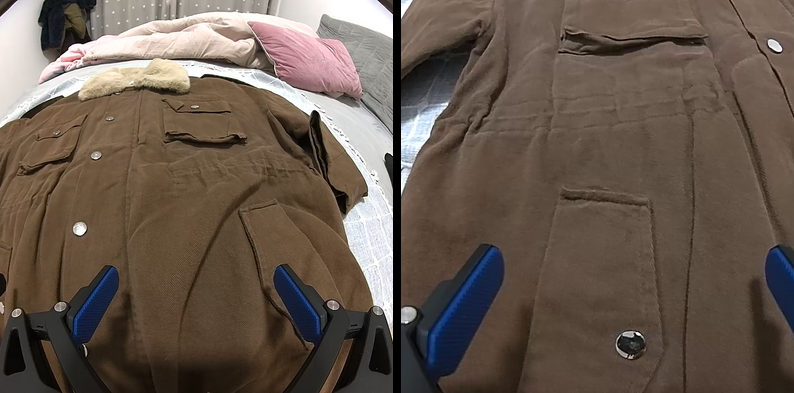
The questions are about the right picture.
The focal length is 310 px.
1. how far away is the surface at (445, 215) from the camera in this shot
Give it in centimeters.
15.5 cm.
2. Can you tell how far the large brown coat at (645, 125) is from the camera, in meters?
0.166 m.
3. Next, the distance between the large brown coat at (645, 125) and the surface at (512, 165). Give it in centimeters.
7.5 cm.
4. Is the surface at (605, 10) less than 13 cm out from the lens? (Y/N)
N.
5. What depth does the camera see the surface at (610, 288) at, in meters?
0.134 m.
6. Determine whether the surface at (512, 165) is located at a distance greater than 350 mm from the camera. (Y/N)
N.
